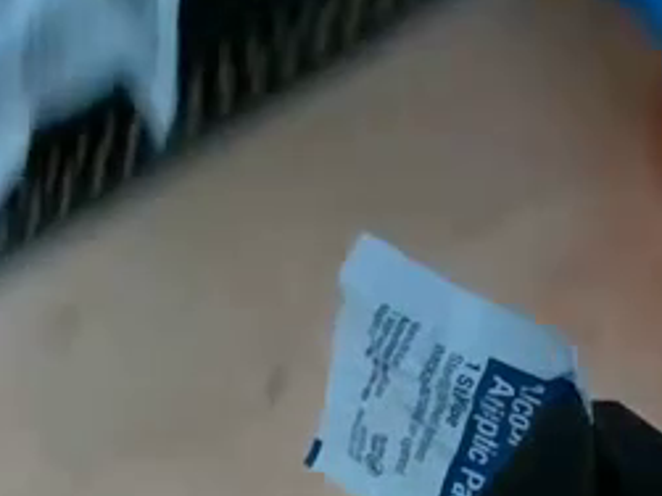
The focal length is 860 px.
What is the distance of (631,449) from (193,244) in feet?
0.477

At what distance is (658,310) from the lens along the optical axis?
0.223 meters

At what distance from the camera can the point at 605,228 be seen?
216 millimetres

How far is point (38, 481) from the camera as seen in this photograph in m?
0.227

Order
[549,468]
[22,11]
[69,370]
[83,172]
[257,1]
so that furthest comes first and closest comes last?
[69,370], [257,1], [83,172], [22,11], [549,468]

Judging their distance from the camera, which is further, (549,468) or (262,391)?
(262,391)

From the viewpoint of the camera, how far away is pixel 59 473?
0.744 feet

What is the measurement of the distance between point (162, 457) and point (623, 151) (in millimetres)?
141

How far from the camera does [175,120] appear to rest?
0.539 ft

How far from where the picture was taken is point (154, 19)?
15.9cm

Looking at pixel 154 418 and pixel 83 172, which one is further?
pixel 154 418

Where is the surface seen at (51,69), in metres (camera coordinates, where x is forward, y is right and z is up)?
(0.148, -0.043, 0.028)

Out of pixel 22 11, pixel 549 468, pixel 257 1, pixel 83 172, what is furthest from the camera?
pixel 257 1

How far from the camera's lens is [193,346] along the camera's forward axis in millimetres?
219

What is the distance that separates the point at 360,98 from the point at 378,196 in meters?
0.024

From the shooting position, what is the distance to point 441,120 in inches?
8.16

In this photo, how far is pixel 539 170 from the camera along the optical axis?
211 millimetres

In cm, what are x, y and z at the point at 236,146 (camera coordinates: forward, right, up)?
(20.7, -2.1, 2.3)

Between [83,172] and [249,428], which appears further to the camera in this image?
[249,428]

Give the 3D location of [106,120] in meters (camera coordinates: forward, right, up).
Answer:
(0.172, -0.041, 0.024)

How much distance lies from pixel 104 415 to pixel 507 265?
0.107 m

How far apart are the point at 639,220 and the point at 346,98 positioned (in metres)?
0.082

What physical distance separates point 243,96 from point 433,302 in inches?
2.22
